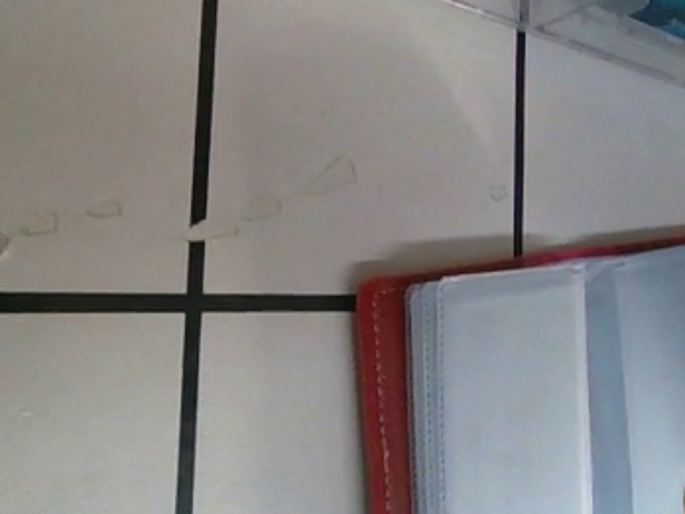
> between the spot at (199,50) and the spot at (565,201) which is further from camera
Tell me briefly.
The spot at (565,201).
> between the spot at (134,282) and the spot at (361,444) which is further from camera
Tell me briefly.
The spot at (361,444).
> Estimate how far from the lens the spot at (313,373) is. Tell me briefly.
182mm or so.
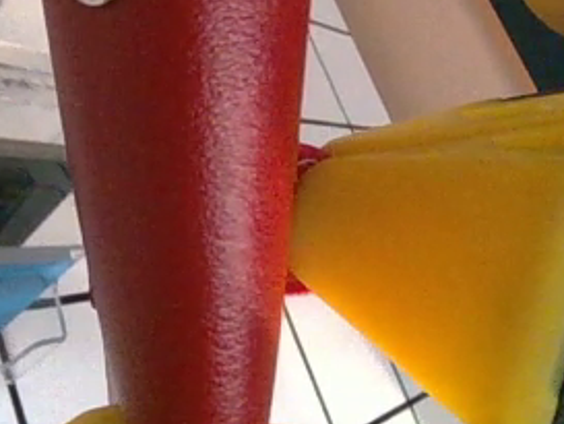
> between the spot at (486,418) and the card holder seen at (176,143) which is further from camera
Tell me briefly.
The spot at (486,418).
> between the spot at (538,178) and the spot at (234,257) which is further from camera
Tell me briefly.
The spot at (538,178).
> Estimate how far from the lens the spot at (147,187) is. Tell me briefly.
61mm or so.
